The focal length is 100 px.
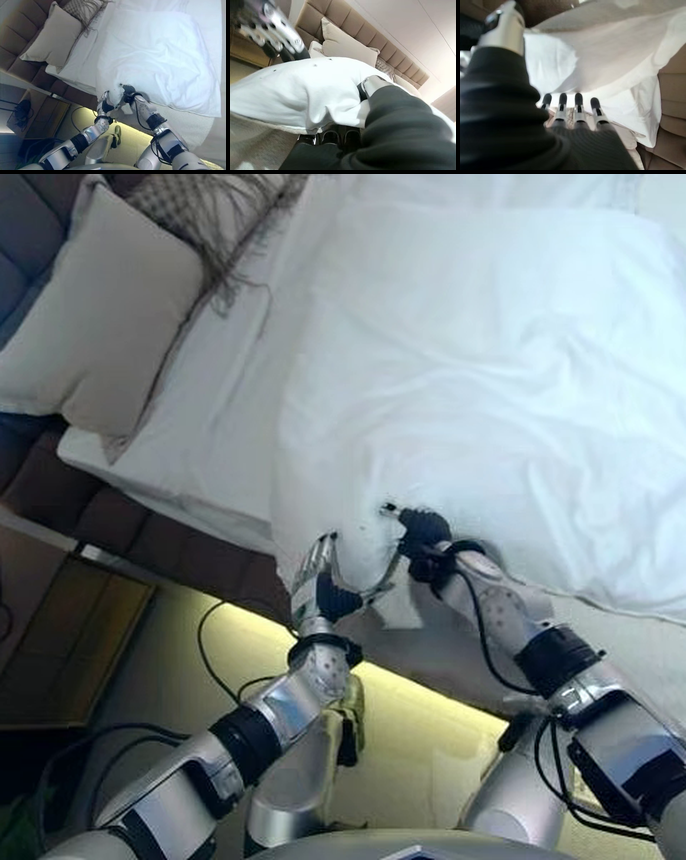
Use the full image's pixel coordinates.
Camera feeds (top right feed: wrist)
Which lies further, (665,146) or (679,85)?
(665,146)

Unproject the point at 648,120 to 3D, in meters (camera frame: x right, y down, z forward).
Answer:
(0.439, 0.166, 0.523)

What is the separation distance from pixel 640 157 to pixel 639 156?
0.94 inches

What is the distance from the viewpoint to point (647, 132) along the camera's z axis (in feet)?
1.896

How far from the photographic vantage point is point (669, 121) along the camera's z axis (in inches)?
23.14

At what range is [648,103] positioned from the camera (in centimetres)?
45.6

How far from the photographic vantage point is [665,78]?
15.63 inches

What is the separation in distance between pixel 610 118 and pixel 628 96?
0.351m

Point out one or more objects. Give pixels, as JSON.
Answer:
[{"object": "duvet", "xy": [608, 53]}]

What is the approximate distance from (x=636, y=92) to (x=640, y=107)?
0.096 metres

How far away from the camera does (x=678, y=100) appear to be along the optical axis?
0.448m

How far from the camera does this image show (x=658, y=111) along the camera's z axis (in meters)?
0.525

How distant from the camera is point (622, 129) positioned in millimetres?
704

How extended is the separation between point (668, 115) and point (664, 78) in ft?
0.993

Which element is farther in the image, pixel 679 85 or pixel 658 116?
pixel 658 116

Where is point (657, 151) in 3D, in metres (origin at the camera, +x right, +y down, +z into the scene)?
(0.657, 0.435, 0.698)

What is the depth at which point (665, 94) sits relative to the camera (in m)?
0.456
